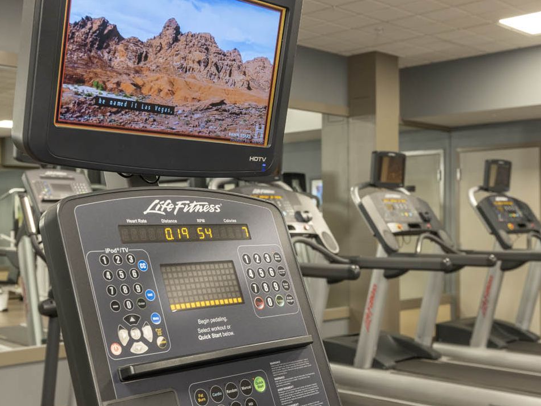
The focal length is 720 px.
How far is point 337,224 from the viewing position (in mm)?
6932

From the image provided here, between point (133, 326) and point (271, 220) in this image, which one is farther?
point (271, 220)

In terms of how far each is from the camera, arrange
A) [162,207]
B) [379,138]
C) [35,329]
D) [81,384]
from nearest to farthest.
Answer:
1. [81,384]
2. [162,207]
3. [35,329]
4. [379,138]

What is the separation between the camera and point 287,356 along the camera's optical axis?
41.3 inches

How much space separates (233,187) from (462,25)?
2.30 m

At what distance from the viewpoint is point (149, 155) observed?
103 centimetres

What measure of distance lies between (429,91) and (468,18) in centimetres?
169

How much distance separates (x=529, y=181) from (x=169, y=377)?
721 centimetres

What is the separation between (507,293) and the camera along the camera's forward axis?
778cm

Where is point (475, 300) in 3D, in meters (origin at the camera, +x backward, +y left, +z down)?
(-7.93, -2.24, 1.07)

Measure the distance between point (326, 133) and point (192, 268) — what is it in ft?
20.3

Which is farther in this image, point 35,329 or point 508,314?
point 508,314

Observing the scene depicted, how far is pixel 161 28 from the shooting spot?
3.35 feet

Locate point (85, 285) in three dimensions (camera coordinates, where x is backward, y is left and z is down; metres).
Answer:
(-0.88, 0.23, 0.10)

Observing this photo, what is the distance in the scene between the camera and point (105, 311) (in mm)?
883

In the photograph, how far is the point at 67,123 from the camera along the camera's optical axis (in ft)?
3.07

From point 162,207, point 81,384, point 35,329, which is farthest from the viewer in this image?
point 35,329

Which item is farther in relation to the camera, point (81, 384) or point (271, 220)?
point (271, 220)

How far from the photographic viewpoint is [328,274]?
365 cm

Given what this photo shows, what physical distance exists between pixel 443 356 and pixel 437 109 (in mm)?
2655

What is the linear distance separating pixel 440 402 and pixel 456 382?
0.74 ft

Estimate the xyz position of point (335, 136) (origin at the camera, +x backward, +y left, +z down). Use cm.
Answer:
(-705, -63, -64)

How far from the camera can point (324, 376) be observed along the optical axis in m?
1.08
